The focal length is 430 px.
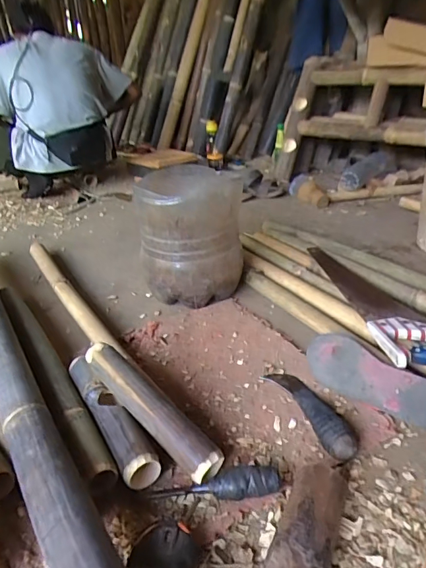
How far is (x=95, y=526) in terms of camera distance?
45.7 centimetres

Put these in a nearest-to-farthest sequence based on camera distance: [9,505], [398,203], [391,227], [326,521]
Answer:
[326,521]
[9,505]
[391,227]
[398,203]

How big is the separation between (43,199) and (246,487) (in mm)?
1485

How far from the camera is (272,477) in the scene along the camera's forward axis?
55.0cm

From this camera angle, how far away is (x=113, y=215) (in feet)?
5.21

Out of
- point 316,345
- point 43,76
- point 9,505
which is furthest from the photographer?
point 43,76

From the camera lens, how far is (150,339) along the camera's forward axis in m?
0.86

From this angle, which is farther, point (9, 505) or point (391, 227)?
point (391, 227)

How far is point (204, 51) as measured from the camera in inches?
99.74

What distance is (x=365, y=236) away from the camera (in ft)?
4.28

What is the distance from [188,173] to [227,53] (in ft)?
5.60

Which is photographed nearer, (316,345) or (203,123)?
(316,345)

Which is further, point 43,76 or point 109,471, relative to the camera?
point 43,76

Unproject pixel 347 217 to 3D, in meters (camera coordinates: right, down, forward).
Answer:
(0.451, -0.225, 1.449)

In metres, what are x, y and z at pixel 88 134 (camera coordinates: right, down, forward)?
(-0.498, -0.595, 1.715)

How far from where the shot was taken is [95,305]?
3.335 ft

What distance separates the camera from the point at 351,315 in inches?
33.82

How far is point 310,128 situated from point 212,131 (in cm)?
64.3

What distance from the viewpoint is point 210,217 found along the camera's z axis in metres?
0.89

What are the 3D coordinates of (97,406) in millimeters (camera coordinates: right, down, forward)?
(-173, 185, 646)

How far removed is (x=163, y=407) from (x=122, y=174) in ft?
5.13

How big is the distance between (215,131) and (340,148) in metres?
0.68

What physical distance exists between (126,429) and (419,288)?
68.2 cm
